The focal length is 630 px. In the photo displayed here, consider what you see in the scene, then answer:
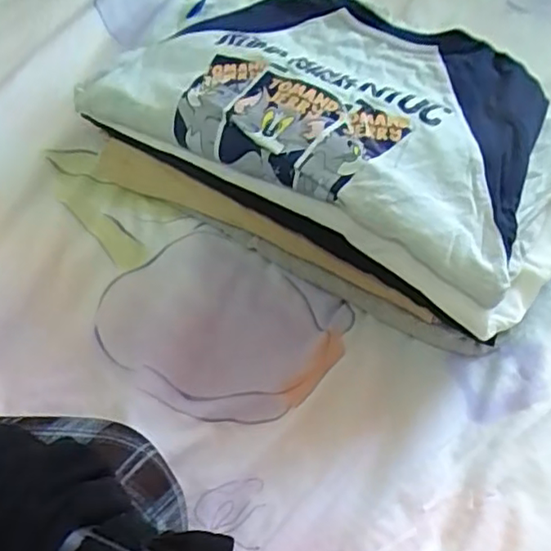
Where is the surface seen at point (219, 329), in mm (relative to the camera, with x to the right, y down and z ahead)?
(-45, 43, 502)

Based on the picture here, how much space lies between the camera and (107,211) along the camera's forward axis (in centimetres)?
57.3

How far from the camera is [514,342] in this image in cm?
51.3

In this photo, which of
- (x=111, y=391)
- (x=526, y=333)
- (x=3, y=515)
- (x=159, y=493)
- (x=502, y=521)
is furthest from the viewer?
(x=526, y=333)

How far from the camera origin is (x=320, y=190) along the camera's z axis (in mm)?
464

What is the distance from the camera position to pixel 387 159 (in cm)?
46.0

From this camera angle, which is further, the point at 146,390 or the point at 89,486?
the point at 146,390

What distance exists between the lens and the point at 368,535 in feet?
1.359

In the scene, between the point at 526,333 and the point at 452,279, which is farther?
the point at 526,333

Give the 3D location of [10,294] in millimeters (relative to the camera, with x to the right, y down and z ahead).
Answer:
(-218, 16, 513)

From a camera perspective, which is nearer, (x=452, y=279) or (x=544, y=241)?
(x=452, y=279)

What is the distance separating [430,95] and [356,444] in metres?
0.284

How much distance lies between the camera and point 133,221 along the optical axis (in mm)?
564

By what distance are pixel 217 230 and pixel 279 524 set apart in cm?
26.1

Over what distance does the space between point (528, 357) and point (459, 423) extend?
0.083m

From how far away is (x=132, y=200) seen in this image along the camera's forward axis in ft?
1.904

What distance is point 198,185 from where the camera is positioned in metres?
0.536

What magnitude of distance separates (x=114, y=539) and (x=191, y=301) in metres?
0.285

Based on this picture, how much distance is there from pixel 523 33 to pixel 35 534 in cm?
77.4

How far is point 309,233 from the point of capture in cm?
48.0

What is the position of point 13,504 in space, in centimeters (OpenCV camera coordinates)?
(-10.4, 9.1, 24.4)

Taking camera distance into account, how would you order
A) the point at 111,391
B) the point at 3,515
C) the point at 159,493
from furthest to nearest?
the point at 111,391
the point at 159,493
the point at 3,515
